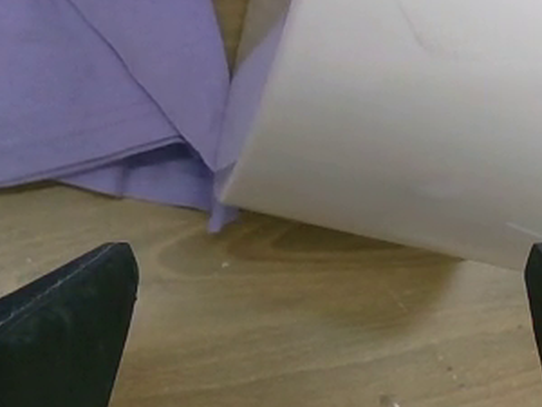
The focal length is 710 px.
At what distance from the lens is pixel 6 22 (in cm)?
32.7

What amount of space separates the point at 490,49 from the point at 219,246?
0.710 feet

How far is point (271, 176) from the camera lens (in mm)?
225

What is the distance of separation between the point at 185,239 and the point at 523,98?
21.6cm

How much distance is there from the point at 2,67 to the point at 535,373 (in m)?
0.31

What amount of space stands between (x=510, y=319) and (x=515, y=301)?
1.1 centimetres

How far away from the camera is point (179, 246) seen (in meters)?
0.36

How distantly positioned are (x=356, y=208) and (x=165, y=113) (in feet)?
0.42

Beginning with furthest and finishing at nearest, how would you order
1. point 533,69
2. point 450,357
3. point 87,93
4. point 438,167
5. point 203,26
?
point 450,357
point 203,26
point 87,93
point 438,167
point 533,69

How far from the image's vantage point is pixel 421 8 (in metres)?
0.17

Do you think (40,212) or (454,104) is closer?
(454,104)

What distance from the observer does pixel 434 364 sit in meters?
0.37

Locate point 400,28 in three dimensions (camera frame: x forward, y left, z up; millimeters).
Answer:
(169, -32, 43)

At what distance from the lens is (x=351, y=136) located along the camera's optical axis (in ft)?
0.64

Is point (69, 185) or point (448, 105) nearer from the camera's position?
point (448, 105)

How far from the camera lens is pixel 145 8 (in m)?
0.34

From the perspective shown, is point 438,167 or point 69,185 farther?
point 69,185

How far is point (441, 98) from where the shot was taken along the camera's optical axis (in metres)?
0.18

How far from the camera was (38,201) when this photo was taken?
34.9cm

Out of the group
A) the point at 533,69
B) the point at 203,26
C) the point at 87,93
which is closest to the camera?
the point at 533,69

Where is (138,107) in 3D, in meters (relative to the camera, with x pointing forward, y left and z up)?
(0.328, 0.059, 0.044)

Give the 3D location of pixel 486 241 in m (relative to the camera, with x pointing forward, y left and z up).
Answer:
(0.245, -0.077, -0.014)
